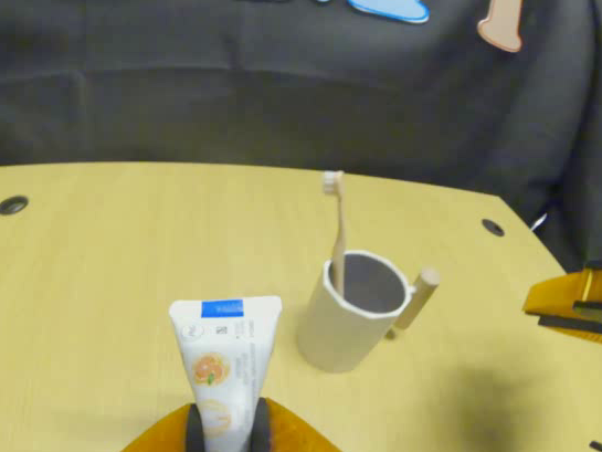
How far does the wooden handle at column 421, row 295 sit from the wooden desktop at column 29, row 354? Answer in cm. I'd say 43.9 cm.
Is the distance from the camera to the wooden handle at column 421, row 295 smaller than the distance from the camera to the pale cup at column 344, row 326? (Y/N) N
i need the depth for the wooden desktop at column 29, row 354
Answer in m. About 0.274 m.
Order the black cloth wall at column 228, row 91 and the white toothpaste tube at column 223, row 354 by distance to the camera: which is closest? the white toothpaste tube
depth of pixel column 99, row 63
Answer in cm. Roughly 55.6 cm from the viewpoint.
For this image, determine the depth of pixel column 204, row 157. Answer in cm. The depth is 73.1 cm.
